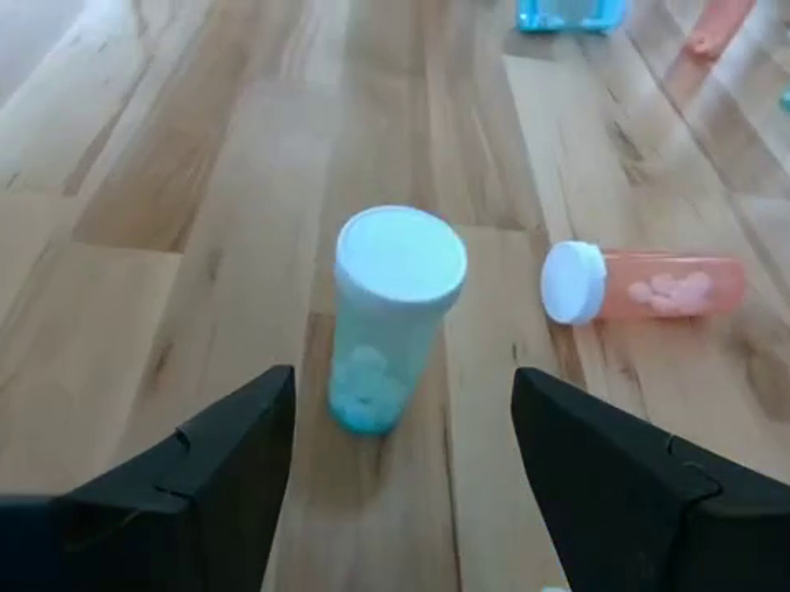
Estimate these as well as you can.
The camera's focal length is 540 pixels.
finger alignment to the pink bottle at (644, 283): 81 mm right, 1 mm up
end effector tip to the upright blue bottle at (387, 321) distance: 17 mm
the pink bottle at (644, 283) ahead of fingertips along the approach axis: 69 mm
